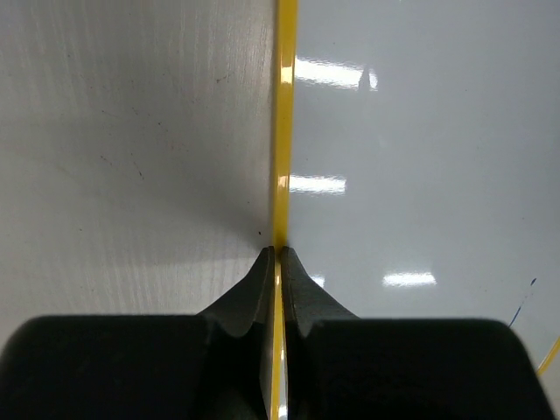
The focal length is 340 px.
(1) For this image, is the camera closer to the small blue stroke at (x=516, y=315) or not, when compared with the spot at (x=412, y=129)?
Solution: No
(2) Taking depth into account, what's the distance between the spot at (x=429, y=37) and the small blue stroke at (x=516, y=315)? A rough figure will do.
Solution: Going straight from the spot at (x=429, y=37) to the small blue stroke at (x=516, y=315) covers 7 inches.
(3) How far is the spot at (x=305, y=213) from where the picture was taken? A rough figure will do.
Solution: Along the camera's viewing axis, the spot at (x=305, y=213) is 6 inches out.
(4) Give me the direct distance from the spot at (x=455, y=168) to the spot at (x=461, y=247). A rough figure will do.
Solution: The actual distance between the spot at (x=455, y=168) and the spot at (x=461, y=247) is close to 2 inches.
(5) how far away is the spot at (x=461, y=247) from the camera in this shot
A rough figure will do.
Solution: The camera sees the spot at (x=461, y=247) at a depth of 7 inches.
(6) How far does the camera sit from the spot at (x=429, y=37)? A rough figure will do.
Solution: The spot at (x=429, y=37) lies at roughly 5 inches from the camera.
